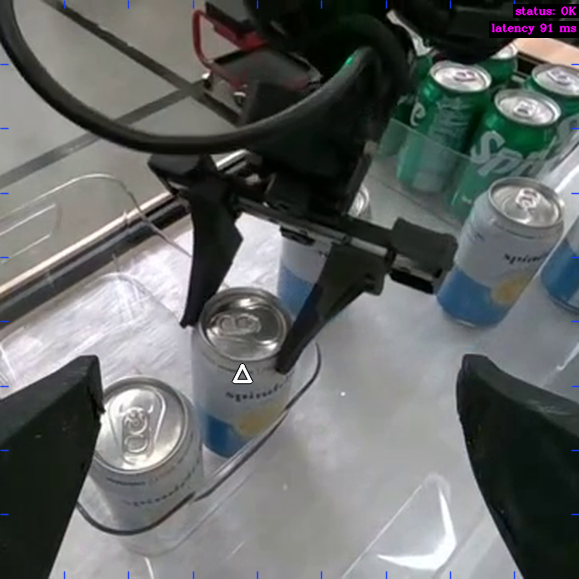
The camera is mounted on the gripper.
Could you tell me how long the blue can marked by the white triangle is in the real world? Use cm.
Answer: Based on the photo, the length of the blue can marked by the white triangle is estimated at 10.5 cm.
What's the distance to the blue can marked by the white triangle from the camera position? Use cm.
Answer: The camera's distance to the blue can marked by the white triangle comes out to 29.4 cm.
